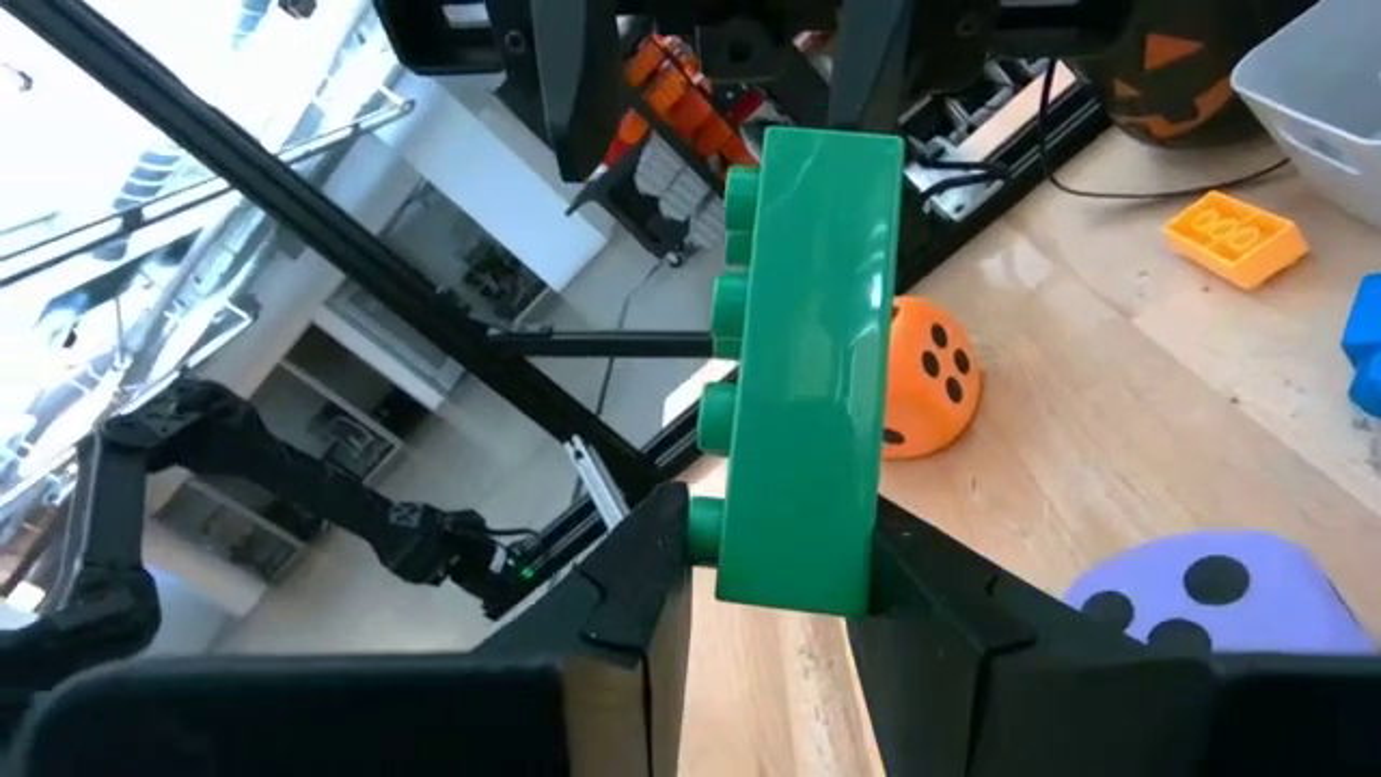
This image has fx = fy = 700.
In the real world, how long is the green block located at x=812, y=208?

About 6.3 cm

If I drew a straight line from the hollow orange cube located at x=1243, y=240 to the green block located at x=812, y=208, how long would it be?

About 38.2 cm

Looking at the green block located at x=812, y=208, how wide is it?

About 1.8 cm

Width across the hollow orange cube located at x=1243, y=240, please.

About 4.2 cm

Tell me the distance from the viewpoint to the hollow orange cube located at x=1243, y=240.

About 35.7 cm

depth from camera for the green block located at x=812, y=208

About 9.3 cm

